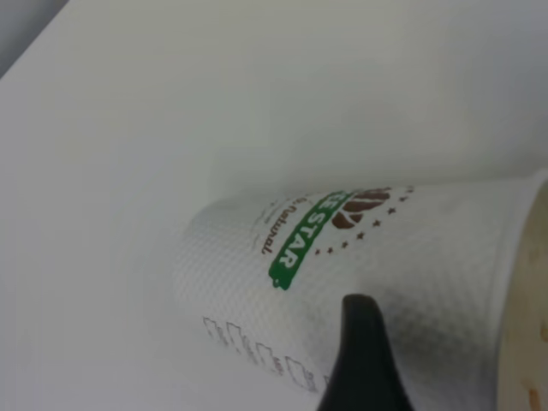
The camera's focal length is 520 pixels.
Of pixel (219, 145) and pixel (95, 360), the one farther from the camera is pixel (95, 360).
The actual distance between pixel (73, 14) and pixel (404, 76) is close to 210 mm.
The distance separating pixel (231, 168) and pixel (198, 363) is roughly 103 mm.
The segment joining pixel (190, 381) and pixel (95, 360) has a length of 73 mm.
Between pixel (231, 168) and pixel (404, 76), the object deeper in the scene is pixel (231, 168).
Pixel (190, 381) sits 277 mm from the camera.
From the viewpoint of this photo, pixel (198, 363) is 275 mm away.
